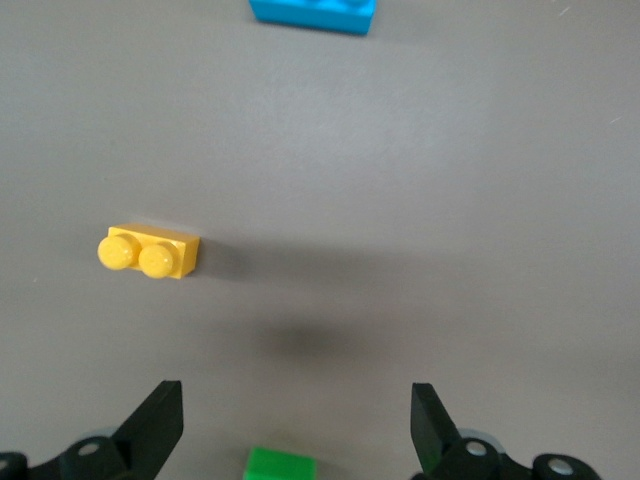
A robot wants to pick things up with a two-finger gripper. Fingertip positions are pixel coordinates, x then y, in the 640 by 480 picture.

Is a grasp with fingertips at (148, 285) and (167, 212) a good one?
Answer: Yes

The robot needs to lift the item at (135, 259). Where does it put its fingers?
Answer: [[105, 232], [201, 264]]

